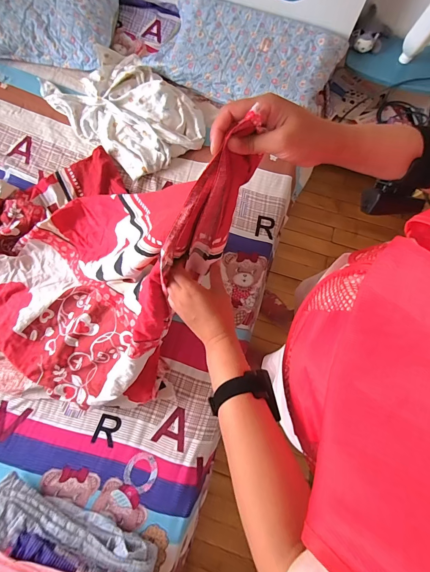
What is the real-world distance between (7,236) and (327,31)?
1.30 meters

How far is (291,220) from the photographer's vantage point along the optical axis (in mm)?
1473

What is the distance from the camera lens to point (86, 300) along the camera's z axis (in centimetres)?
84.0

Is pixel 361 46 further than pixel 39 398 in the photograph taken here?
Yes

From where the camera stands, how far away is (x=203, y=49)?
39.20 inches

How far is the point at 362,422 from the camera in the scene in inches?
8.20

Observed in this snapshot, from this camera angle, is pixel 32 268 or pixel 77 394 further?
pixel 32 268

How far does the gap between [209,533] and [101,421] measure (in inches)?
27.08

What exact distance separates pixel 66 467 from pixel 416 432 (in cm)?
97.9

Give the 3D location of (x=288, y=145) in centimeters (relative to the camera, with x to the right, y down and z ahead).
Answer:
(7.4, -14.2, 29.2)

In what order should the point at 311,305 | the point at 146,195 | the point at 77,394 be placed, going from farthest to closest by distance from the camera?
the point at 77,394 > the point at 146,195 > the point at 311,305

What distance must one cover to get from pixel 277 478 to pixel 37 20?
4.937 feet

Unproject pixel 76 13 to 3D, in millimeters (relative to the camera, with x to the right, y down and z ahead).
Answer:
(-507, -1003, 992)

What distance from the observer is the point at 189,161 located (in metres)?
1.05

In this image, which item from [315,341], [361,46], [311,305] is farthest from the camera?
[361,46]

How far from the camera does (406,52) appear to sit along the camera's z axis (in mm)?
1062

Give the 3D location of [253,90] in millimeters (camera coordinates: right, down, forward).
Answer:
(135, -703, 1010)

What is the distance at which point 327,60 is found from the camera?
102.9cm

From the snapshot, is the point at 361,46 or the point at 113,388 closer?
the point at 113,388

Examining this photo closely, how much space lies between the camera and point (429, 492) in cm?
17.5

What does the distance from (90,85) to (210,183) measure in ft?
3.37

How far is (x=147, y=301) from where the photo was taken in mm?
556

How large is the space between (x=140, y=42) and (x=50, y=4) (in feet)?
1.11
